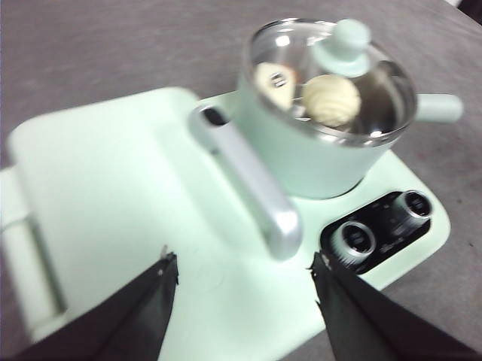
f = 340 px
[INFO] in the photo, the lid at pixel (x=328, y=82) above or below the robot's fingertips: Above
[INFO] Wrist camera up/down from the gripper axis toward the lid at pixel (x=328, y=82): Up
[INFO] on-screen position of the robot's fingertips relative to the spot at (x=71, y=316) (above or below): Above
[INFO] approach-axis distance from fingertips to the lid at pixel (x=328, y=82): 0.244 metres
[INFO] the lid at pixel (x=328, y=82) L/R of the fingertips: Right
